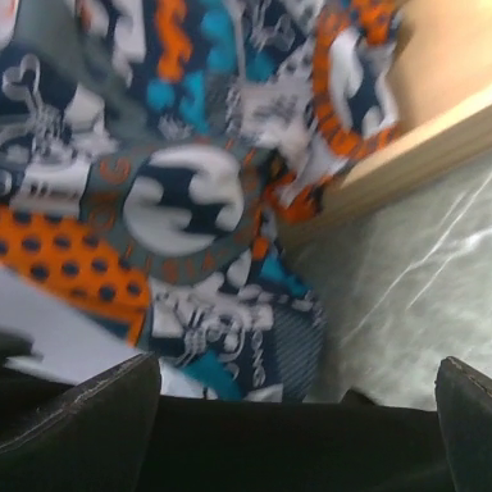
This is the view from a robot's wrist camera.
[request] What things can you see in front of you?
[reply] I can see a colorful patterned cloth, a light wooden edge, a grey marble-patterned surface and parts of a dark gripper.
[request] Is the orange-and-blue garment seen at (188, 194) leftwards compared to the claw?
[reply] yes
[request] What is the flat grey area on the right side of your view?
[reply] A marble-patterned surface
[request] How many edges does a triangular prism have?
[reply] Nine edges
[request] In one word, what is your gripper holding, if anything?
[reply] Nothing
